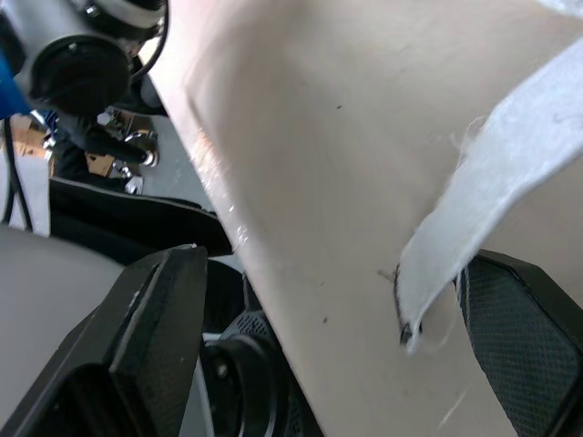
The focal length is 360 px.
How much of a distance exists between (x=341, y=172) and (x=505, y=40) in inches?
2.88

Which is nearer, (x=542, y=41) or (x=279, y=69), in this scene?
(x=542, y=41)

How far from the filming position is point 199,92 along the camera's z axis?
0.913ft

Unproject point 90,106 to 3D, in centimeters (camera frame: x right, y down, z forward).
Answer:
(-14.1, -8.1, 24.4)

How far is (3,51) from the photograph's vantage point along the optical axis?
211mm

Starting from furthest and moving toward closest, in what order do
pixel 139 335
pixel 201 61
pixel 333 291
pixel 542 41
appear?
pixel 201 61
pixel 333 291
pixel 542 41
pixel 139 335

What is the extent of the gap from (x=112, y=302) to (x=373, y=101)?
0.126 m

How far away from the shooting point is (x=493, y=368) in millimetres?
77

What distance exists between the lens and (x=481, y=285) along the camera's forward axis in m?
0.081

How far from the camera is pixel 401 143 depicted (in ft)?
0.440

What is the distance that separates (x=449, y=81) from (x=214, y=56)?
0.661 feet

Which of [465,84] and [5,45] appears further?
[5,45]

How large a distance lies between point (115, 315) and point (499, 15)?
0.144 metres

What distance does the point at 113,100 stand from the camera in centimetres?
25.2

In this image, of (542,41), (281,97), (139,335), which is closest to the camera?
(139,335)

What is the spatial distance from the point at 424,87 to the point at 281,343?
124 mm

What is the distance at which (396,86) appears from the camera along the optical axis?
14.1cm

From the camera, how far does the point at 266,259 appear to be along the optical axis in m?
0.178

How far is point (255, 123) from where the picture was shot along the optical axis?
0.691ft

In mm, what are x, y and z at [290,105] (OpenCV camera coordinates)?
(-1, -62, 189)

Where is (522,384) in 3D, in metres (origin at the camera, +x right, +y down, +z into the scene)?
(0.045, 0.032, 0.068)

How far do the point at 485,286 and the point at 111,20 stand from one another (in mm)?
244

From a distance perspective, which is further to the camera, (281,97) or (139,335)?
(281,97)
